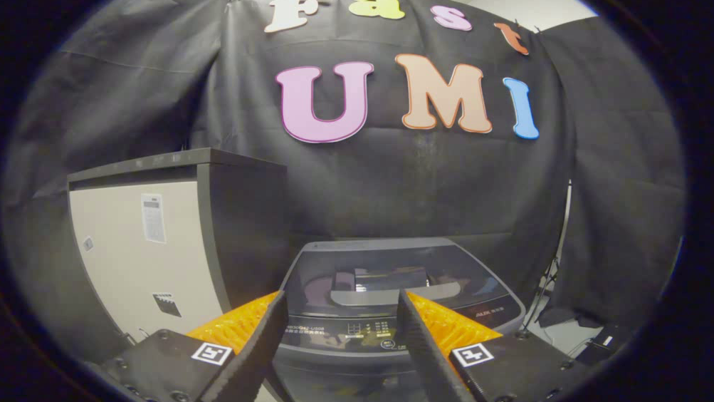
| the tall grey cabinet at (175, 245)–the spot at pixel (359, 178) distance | 42 centimeters |
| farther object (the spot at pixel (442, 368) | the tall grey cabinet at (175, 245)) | The tall grey cabinet at (175, 245) |
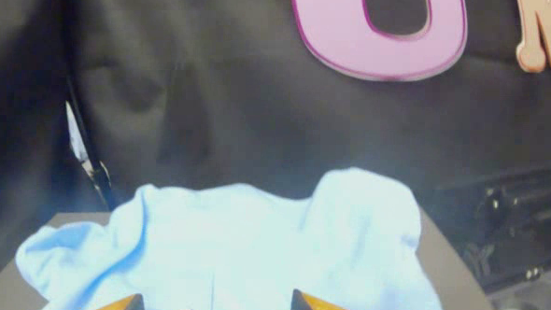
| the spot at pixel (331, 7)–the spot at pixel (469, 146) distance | 37 centimeters |
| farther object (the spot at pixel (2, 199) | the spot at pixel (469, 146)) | The spot at pixel (469, 146) |
